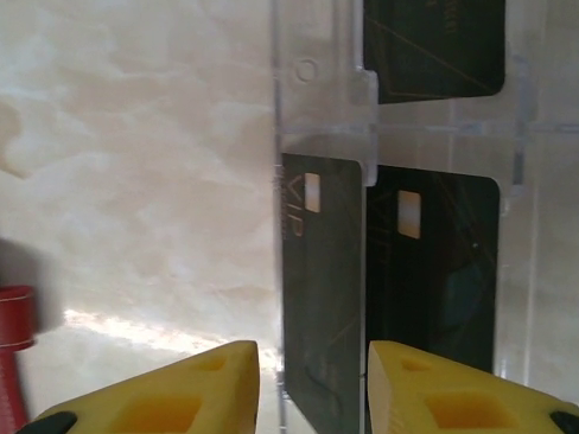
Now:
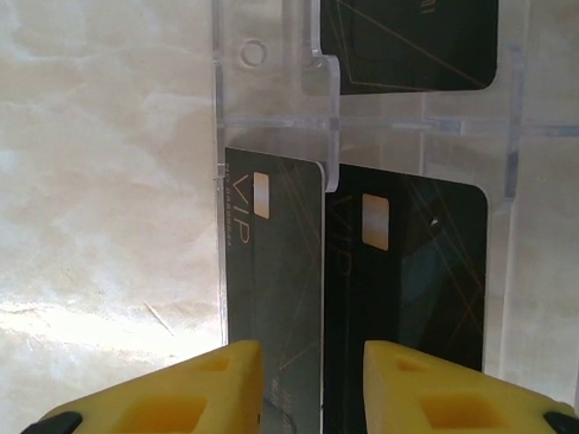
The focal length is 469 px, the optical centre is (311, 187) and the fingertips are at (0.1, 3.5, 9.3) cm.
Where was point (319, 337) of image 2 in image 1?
[361, 318]
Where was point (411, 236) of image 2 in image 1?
[438, 226]
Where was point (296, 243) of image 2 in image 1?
[341, 235]
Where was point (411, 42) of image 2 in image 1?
[437, 57]
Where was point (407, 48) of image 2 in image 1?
[434, 62]
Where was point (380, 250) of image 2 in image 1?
[412, 239]
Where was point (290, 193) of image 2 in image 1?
[337, 191]
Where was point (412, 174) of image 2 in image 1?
[442, 172]
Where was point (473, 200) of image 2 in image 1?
[489, 193]
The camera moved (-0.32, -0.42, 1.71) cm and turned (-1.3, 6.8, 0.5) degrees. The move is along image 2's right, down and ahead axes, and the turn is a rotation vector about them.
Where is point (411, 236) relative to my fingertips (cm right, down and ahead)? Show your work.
Same point in image 1: (438, 226)
Lens distortion: small
With the camera's turn undone = (438, 226) rotated by (1.3, -6.8, -0.5) degrees = (380, 214)
Parallax in x = 380 - 411 = -31 px
Pixels from centre = 380 - 311 = 69 px
Depth = (focal length * move right - pixels from centre * move ahead) / parallax = (469 * (-0.32) - 69 * 1.71) / (-31) = (-150.08 - 117.99) / (-31) = -268.07 / (-31) = 8.6 cm
Right of the camera = (x - centre x) * depth / focal length = (411 - 311) * 8.6 / 469 = 1.8 cm
Down from the camera = (y - centre y) * depth / focal length = (236 - 187) * 8.6 / 469 = 0.9 cm
Offset = (right, down, depth) - fingertips = (1.8, 0.9, 8.6) - (0.1, 3.5, 9.3) = (1.7, -2.6, -0.7) cm
Would the fingertips close on that exact spot? no
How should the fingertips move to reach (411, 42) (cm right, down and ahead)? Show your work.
Same point in image 1: (437, 57)
Lens distortion: small
With the camera's turn undone = (437, 57) rotated by (1.3, -6.8, -0.5) degrees = (378, 48)
Parallax in x = 378 - 411 = -33 px
Pixels from centre = 378 - 311 = 67 px
Depth = (focal length * move right - pixels from centre * move ahead) / parallax = (469 * (-0.32) - 67 * 1.71) / (-33) = (-150.08 - 114.57) / (-33) = -264.65 / (-33) = 8.0 cm
Right of the camera = (x - centre x) * depth / focal length = (411 - 311) * 8.0 / 469 = 1.7 cm
Down from the camera = (y - centre y) * depth / focal length = (42 - 187) * 8.0 / 469 = -2.5 cm
Offset = (right, down, depth) - fingertips = (1.7, -2.5, 8.0) - (0.1, 3.5, 9.3) = (1.6, -6.0, -1.3) cm
Would the fingertips close on that exact spot? no
